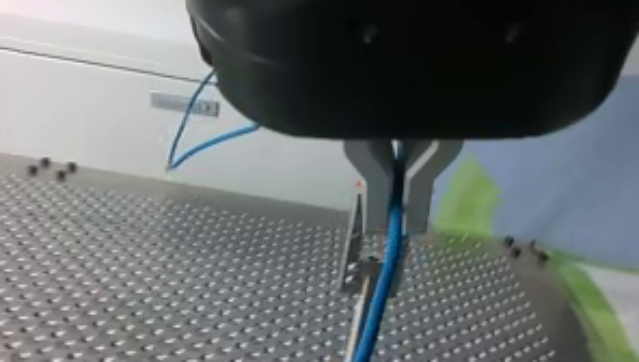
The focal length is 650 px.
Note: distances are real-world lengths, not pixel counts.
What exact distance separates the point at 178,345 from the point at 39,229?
21.5cm

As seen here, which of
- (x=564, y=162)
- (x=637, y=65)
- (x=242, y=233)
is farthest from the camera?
(x=637, y=65)

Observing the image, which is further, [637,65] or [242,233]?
[637,65]

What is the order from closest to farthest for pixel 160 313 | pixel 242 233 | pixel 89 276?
1. pixel 160 313
2. pixel 89 276
3. pixel 242 233

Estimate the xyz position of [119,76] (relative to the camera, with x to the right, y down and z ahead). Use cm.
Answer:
(-35.6, -18.7, 119.4)

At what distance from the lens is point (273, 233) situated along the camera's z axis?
0.67 m

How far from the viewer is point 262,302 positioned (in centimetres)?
53.0

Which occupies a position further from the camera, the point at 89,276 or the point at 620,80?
the point at 620,80

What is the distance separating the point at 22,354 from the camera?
1.386 feet

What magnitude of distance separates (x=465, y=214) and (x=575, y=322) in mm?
210

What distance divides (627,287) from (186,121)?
2.627ft

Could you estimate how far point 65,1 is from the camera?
1406mm

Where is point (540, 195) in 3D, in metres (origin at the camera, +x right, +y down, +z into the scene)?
(0.333, 0.021, 0.977)

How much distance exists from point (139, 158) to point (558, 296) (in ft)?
2.73

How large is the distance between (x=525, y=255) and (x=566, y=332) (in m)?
0.17

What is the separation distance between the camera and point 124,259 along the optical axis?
1.854 feet

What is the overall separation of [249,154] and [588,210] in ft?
1.95

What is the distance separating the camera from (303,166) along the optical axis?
3.982 feet

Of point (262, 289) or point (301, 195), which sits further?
point (301, 195)

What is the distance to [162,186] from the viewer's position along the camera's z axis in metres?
0.74

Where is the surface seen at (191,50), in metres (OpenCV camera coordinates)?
(-0.258, -0.262, 1.339)

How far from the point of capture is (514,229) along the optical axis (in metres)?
0.93

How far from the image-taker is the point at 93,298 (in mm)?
497
